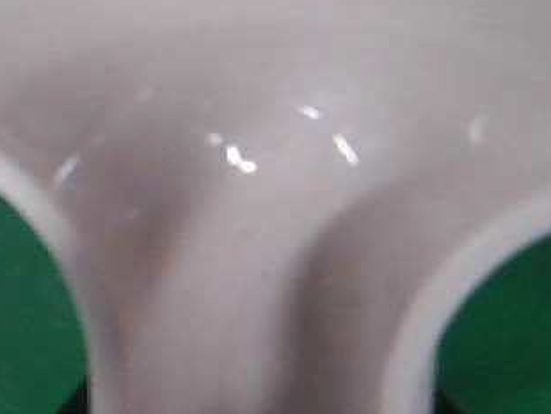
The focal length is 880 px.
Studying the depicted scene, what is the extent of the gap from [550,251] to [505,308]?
1.6 cm

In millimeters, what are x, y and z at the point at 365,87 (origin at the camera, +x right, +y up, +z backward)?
(12, 15, -114)

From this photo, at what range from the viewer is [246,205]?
0.113m

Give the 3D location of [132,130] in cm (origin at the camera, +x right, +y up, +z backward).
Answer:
(-1.9, 1.0, -11.4)

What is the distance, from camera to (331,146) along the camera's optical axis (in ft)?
0.373

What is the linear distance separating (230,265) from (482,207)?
3.7cm

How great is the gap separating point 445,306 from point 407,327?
0.021 metres

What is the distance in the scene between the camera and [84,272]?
124mm

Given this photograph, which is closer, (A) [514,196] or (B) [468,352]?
(A) [514,196]

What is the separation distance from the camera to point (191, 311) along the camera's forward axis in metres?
0.111

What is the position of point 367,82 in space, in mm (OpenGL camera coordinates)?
(12, 16, -114)

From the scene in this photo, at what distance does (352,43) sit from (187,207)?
0.099 ft

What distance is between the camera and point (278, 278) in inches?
4.43

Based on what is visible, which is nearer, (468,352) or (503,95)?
(503,95)

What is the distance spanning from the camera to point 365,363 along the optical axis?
0.367 ft

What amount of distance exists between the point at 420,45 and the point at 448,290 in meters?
0.041

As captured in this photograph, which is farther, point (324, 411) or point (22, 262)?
point (22, 262)

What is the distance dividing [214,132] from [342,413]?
0.127ft

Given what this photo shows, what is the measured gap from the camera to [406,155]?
0.376 feet

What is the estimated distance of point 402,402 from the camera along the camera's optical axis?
0.099 m

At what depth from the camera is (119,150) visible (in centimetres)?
11.3
